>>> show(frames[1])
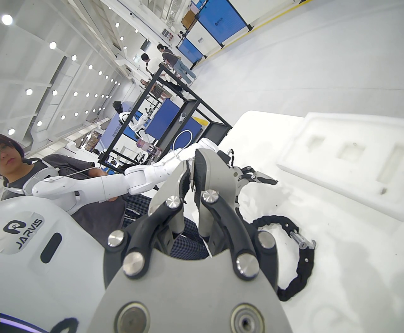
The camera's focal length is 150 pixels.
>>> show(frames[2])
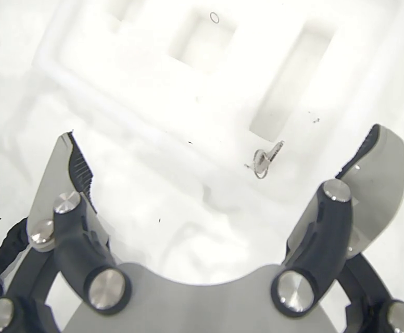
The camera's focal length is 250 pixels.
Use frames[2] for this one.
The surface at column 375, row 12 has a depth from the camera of 15.1 cm.
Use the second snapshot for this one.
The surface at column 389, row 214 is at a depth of 7.2 cm.
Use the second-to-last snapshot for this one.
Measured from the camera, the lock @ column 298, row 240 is 33.9 cm away.
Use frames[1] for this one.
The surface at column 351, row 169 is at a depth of 32.0 cm.
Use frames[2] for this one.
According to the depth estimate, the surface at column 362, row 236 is 7.7 cm from the camera.
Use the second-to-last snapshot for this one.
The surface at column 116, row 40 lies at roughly 518.5 cm from the camera.
